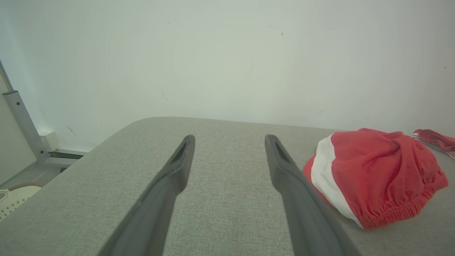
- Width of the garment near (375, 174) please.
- 16.5cm
